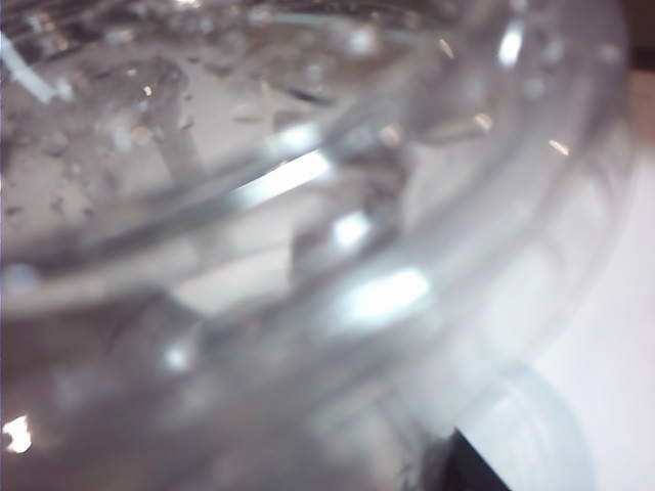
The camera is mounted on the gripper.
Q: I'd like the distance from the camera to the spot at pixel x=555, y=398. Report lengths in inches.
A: About 7.3 in.
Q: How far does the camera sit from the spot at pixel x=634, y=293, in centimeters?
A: About 21.1 cm.
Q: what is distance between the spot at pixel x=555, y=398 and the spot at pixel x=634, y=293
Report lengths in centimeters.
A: About 6.7 cm.
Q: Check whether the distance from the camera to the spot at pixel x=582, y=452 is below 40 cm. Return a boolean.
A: True
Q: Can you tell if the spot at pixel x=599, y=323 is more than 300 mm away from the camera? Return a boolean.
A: False
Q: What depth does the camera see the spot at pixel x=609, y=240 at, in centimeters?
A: About 23.6 cm.
